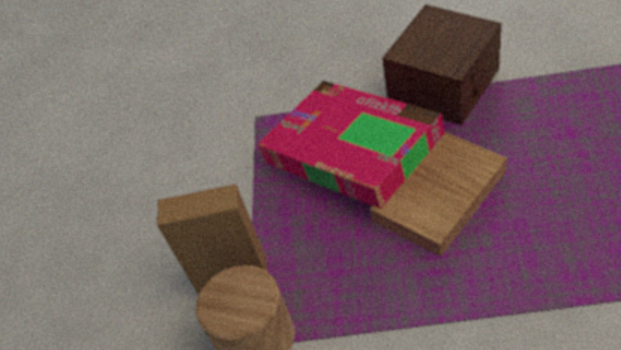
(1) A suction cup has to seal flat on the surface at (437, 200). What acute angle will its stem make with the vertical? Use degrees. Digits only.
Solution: 0
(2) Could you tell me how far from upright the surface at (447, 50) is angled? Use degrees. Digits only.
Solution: 90
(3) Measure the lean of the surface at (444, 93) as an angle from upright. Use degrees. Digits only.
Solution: 0
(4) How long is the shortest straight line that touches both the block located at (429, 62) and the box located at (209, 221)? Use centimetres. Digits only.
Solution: 16.5
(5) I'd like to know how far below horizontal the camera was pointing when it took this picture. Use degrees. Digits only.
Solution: 47
